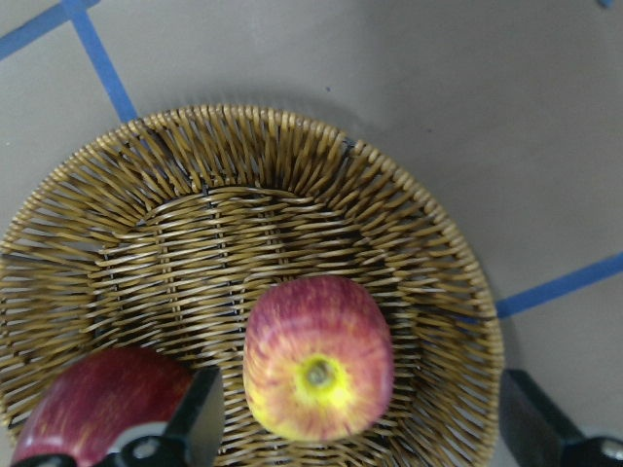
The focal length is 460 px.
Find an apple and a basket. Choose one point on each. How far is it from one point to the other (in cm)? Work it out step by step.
Apple: at (318, 357), depth ~ 19.3 cm
Basket: at (150, 242), depth ~ 25.3 cm
Gap in the image plane ~ 10.5 cm
Depth gap = 25.3 - 19.3 = 6.0 cm
Total distance = sqrt(gap in the image plane**2 + depth gap**2) = sqrt(10.5**2 + 6.0**2) = 12.1 cm
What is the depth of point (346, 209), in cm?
24.1
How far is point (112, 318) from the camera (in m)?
0.26
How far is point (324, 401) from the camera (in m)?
0.20
